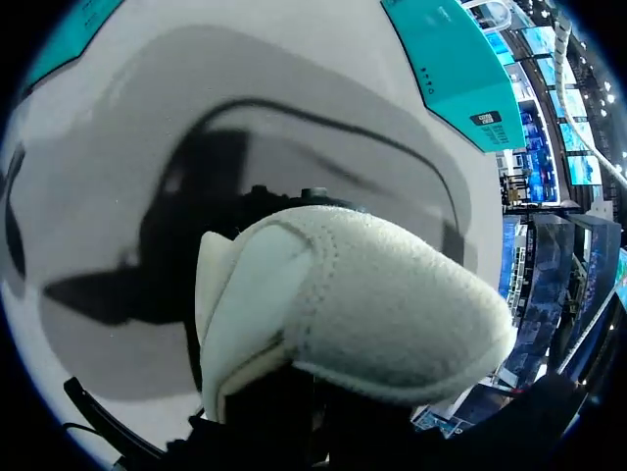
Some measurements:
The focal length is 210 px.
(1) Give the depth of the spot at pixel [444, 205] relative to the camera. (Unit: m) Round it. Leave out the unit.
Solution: 0.25
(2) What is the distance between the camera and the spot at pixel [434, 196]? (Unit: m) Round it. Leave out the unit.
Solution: 0.23
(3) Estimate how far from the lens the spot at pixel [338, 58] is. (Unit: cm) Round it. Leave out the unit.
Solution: 16
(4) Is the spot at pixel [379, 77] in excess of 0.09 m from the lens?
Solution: yep
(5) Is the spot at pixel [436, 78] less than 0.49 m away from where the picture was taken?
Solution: yep
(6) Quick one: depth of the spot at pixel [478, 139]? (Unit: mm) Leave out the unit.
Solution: 326
